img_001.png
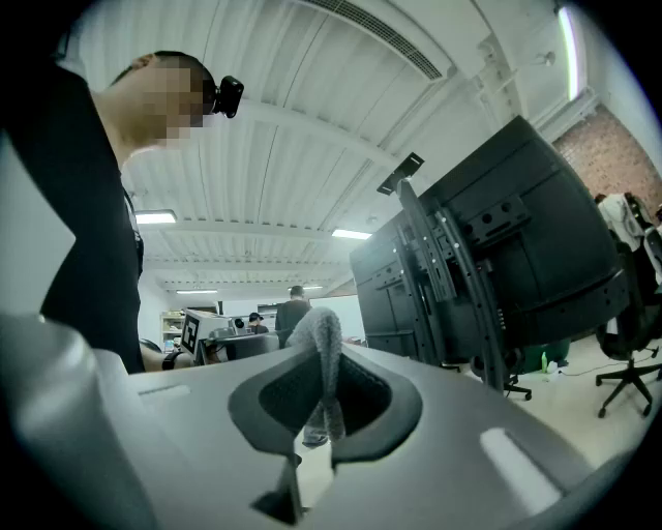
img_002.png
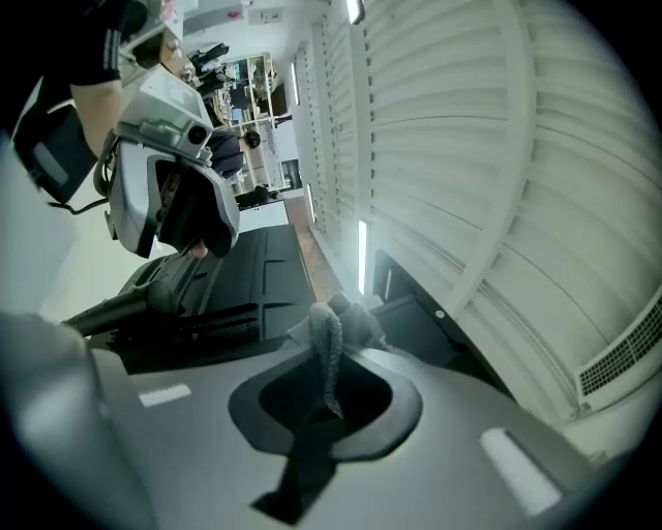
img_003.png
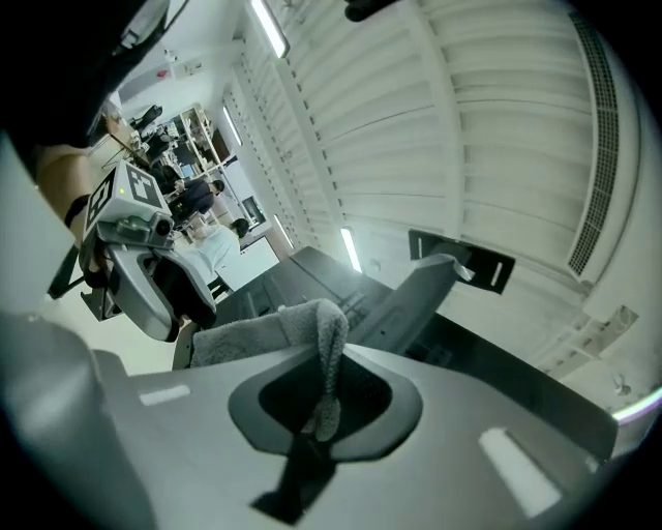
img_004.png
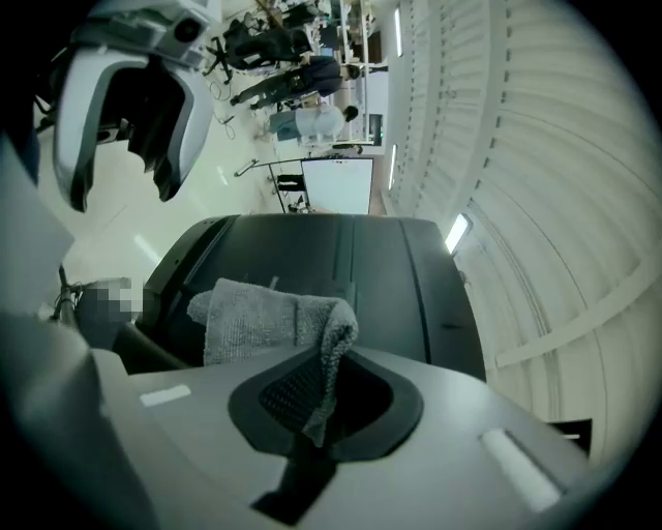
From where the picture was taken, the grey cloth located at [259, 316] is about 5 inches away.
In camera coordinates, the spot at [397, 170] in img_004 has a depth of 142 inches.
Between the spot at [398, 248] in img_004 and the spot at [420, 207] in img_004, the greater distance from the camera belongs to the spot at [420, 207] in img_004.
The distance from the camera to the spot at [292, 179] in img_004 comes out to 86 inches.
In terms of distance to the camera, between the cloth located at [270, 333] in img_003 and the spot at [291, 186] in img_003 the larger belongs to the spot at [291, 186] in img_003.
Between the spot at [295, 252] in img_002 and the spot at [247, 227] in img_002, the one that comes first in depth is the spot at [295, 252] in img_002.
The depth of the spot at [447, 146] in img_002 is 33 inches.
